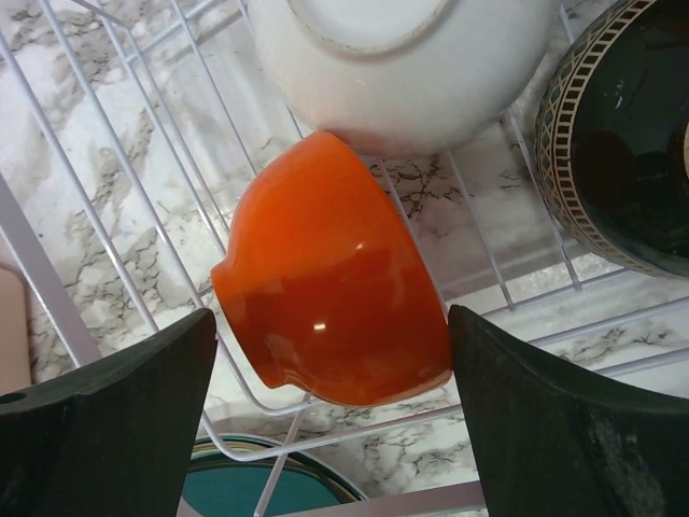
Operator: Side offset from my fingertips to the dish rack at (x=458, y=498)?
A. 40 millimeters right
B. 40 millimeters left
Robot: A. 40 millimeters right
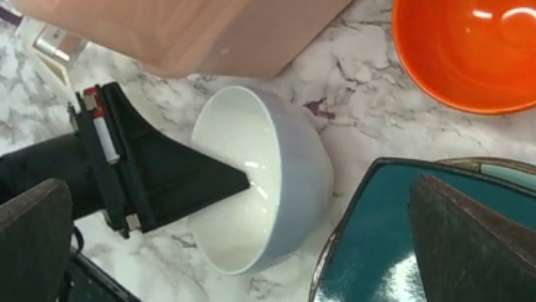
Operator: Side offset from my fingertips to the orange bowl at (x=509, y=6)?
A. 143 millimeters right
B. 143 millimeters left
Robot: A. 143 millimeters right
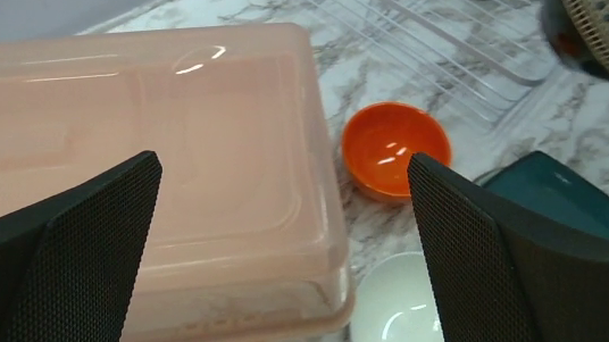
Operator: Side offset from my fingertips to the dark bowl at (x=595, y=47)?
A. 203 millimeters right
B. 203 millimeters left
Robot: A. 203 millimeters right
